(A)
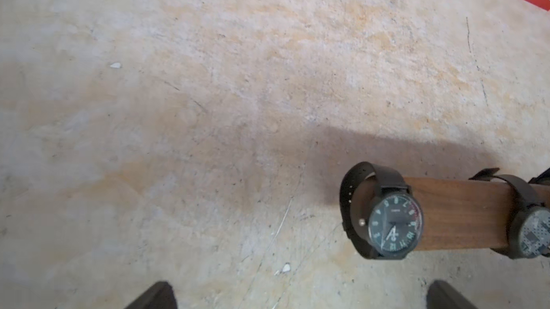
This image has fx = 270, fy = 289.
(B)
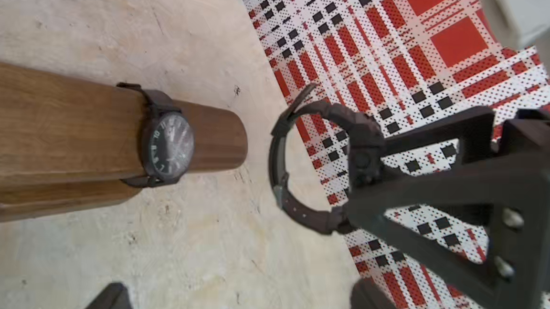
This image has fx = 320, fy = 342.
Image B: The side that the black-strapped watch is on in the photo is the left.
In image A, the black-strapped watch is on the right.
